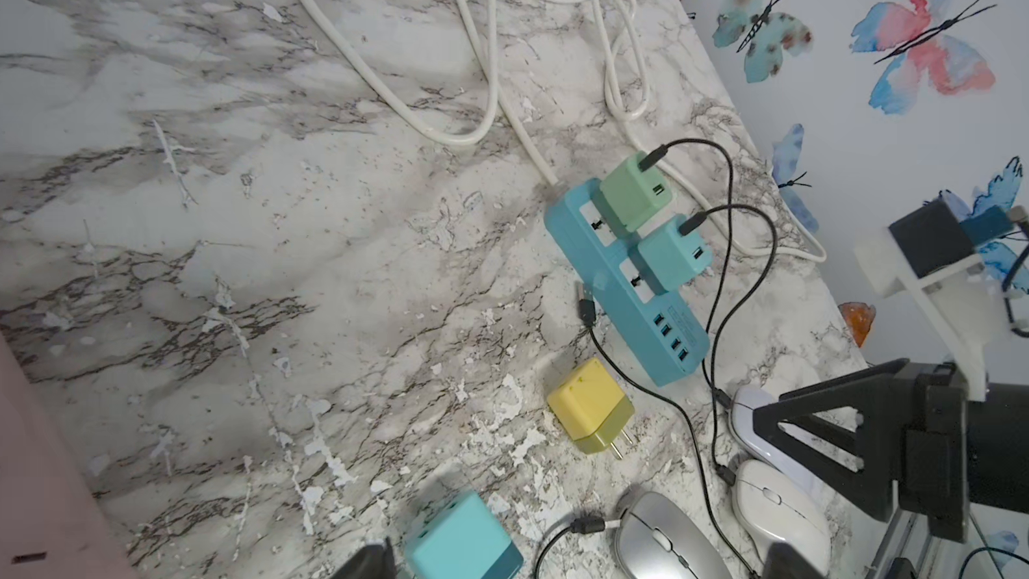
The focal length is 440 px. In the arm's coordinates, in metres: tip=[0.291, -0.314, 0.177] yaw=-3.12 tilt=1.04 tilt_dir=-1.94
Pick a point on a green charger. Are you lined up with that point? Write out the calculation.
Green charger: at (628, 192)
Where the gripper would land, going straight down: (407, 551)
Offset right in the image: about 0.109 m
Offset up in the image: about 0.212 m
Image right, in the arm's axes = (cos(yaw), sin(yaw)) = (cos(-3.12), sin(-3.12)) = (-1.000, -0.022)
Image up, in the arm's axes = (-sin(yaw), cos(yaw)) = (0.022, -1.000)
Move = offset right * image right + offset up * image up = 0.109 * (-1.000, -0.022) + 0.212 * (0.022, -1.000) = (-0.104, -0.214) m
Target = tip + move = (0.291, -0.314) + (-0.104, -0.214) = (0.187, -0.528) m
Distance to move = sqrt((-0.104)^2 + (-0.214)^2) = 0.238 m
Lined up (within 0.02 m)? 0.238 >= 0.02, so no
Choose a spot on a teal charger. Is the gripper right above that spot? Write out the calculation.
Teal charger: at (672, 256)
Where the gripper would land, going straight down: (407, 551)
Offset right in the image: about 0.147 m
Offset up in the image: about 0.175 m
Image right, in the arm's axes = (cos(yaw), sin(yaw)) = (cos(-3.12), sin(-3.12)) = (-1.000, -0.022)
Image up, in the arm's axes = (-sin(yaw), cos(yaw)) = (0.022, -1.000)
Move = offset right * image right + offset up * image up = 0.147 * (-1.000, -0.022) + 0.175 * (0.022, -1.000) = (-0.143, -0.178) m
Target = tip + move = (0.291, -0.314) + (-0.143, -0.178) = (0.148, -0.492) m
Distance to move = sqrt((-0.143)^2 + (-0.178)^2) = 0.228 m
Lined up (within 0.02 m)? 0.228 >= 0.02, so no
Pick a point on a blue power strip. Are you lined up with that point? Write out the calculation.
Blue power strip: at (682, 361)
Where the gripper would land, going straight down: (407, 551)
Offset right in the image: about 0.184 m
Offset up in the image: about 0.118 m
Image right, in the arm's axes = (cos(yaw), sin(yaw)) = (cos(-3.12), sin(-3.12)) = (-1.000, -0.022)
Image up, in the arm's axes = (-sin(yaw), cos(yaw)) = (0.022, -1.000)
Move = offset right * image right + offset up * image up = 0.184 * (-1.000, -0.022) + 0.118 * (0.022, -1.000) = (-0.181, -0.122) m
Target = tip + move = (0.291, -0.314) + (-0.181, -0.122) = (0.110, -0.436) m
Distance to move = sqrt((-0.181)^2 + (-0.122)^2) = 0.218 m
Lined up (within 0.02 m)? 0.218 >= 0.02, so no
